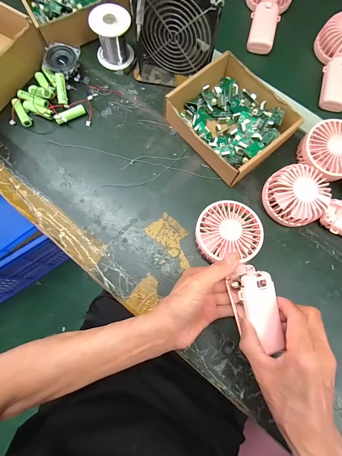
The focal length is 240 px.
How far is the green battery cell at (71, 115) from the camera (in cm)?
39.5
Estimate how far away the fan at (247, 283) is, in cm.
30.6
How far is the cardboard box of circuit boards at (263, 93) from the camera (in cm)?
37.8
